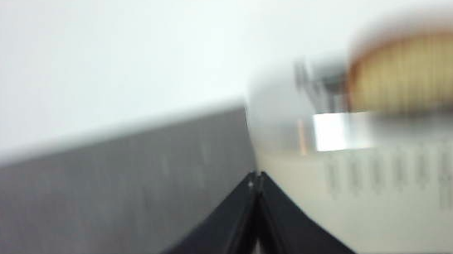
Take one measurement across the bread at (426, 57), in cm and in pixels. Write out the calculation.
Actual size ≈ 4.7 cm
Endpoints: (423, 31), (432, 106)
Apparent size = sqrt((432 - 423)^2 + (106 - 31)^2) = 76 px
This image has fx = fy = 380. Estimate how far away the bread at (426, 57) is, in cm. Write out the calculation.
Distance = focal length * actual size / apparent size = 380 * 4.7 / 76 = 23.5 cm
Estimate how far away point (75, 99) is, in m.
0.71
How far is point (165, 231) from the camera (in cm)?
44.8
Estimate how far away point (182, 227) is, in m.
0.45
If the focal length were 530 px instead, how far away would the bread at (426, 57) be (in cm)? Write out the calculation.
Distance = focal length * actual size / apparent size = 530 * 4.7 / 76 = 32.8 cm
